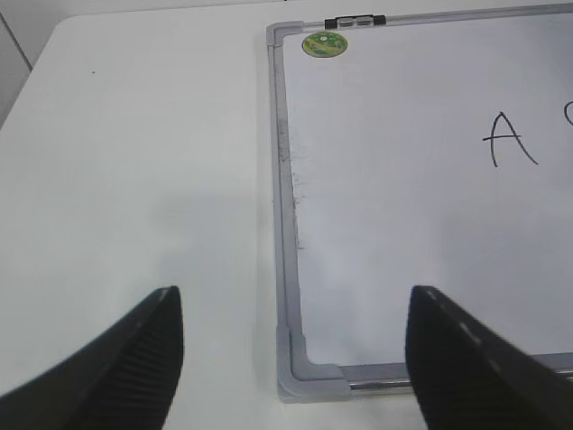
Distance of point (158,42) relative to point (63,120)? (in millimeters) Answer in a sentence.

The real-world distance between point (63,120) and point (158,42) is approximately 164 mm.

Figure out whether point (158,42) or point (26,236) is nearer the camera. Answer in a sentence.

Comparing point (26,236) with point (158,42), the nearer to the camera is point (26,236).

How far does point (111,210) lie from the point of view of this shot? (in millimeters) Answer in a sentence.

The distance from the camera to point (111,210) comes out to 395 mm.

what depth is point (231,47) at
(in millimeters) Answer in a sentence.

Judging by eye, point (231,47) is 543 mm from the camera.

